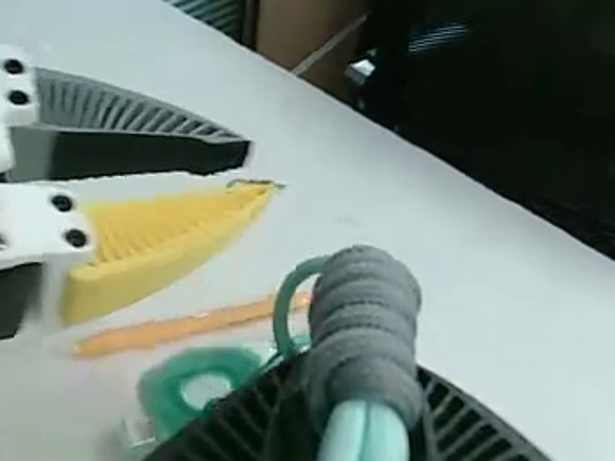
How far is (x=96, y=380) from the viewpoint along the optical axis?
1.332ft

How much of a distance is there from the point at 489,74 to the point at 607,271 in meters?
0.235

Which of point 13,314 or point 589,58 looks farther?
point 589,58

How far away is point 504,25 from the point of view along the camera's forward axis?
66.0cm

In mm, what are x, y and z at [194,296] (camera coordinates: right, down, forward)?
(-63, 38, 459)

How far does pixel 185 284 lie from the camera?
0.463m

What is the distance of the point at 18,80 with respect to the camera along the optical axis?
0.680 ft

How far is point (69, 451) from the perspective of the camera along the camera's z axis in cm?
37.7

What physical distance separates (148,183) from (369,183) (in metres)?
0.151

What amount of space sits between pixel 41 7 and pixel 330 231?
28.3 cm

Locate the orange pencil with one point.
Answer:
(171,333)

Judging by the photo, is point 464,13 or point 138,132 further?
point 464,13

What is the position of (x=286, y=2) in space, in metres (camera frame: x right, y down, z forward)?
(-0.031, -0.351, 1.245)

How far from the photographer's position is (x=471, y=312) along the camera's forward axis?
1.639 feet

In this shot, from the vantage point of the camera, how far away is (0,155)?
0.620ft

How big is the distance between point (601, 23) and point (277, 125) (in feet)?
0.839

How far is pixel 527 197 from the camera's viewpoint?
75.9 centimetres

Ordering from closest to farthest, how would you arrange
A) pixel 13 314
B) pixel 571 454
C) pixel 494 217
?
1. pixel 13 314
2. pixel 571 454
3. pixel 494 217
